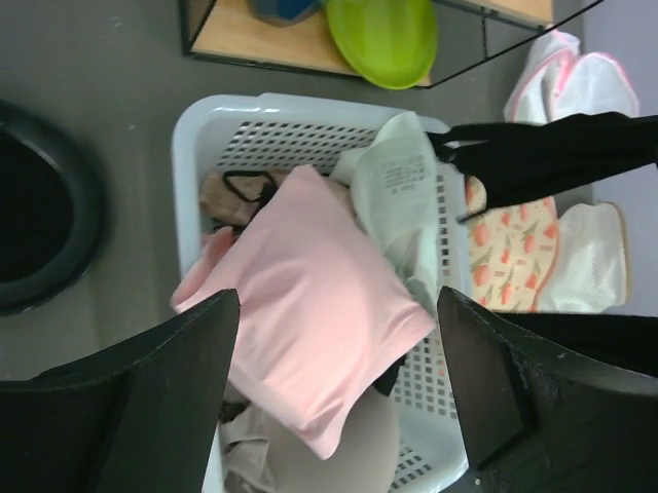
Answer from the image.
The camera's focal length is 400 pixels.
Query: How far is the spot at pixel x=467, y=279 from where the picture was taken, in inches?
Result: Approx. 15.4 inches.
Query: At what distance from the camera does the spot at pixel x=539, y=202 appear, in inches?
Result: Approx. 22.5 inches.
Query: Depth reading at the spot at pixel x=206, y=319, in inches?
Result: Approx. 4.5 inches.
